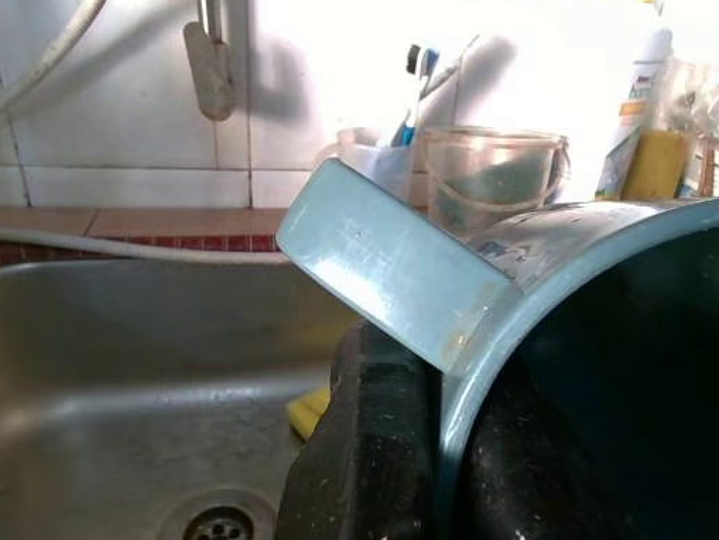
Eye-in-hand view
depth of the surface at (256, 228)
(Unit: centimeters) Roughly 50.8 centimeters
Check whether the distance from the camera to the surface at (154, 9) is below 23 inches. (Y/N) Y
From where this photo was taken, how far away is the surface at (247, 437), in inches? Roughly 19.8 inches
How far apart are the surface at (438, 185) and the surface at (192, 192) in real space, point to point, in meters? Roughly 0.224 meters
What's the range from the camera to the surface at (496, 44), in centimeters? Roughly 52.3 centimeters
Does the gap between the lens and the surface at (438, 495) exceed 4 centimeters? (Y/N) Y
